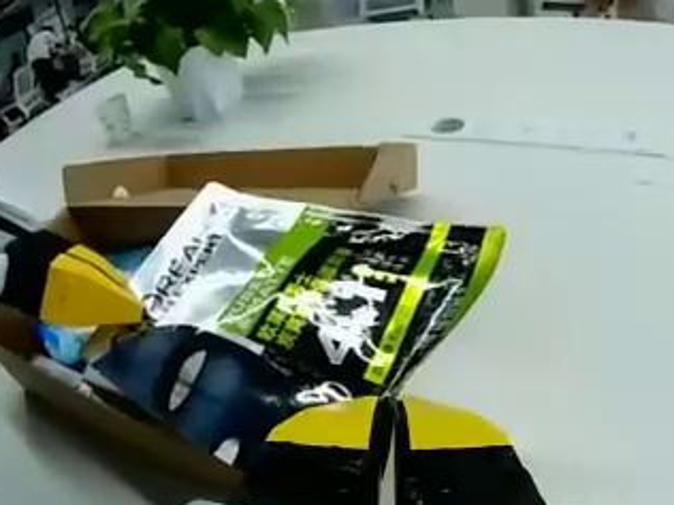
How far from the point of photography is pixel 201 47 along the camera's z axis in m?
0.66

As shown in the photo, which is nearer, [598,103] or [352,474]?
[352,474]

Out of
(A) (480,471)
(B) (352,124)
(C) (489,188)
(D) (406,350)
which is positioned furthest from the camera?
(B) (352,124)

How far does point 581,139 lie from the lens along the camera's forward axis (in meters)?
0.41

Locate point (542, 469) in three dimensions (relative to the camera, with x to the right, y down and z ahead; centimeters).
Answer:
(9.9, 11.4, 19.3)

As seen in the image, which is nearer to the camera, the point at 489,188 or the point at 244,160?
the point at 489,188

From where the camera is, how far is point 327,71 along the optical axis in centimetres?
79.0

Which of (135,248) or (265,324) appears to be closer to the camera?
(265,324)

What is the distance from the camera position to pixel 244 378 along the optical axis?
15.6 centimetres

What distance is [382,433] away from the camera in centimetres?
10.3

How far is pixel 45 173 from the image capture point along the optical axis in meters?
0.77

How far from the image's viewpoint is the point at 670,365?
20.7 cm

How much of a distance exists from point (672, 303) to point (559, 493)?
0.15 m

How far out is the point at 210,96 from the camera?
28.39 inches

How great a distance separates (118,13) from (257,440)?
2.383 feet

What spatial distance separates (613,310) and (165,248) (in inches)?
10.48

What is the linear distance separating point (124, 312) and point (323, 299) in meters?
0.09

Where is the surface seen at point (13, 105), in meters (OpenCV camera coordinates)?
(-3.986, -1.574, 4.241)

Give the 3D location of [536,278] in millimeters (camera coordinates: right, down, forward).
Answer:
(138, 21, 293)

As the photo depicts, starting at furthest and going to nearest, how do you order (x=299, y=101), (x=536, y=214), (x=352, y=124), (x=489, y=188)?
1. (x=299, y=101)
2. (x=352, y=124)
3. (x=489, y=188)
4. (x=536, y=214)

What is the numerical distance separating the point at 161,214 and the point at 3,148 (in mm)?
1304

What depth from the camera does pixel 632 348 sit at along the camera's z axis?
22.6 cm

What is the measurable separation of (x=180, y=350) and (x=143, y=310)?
0.112 feet
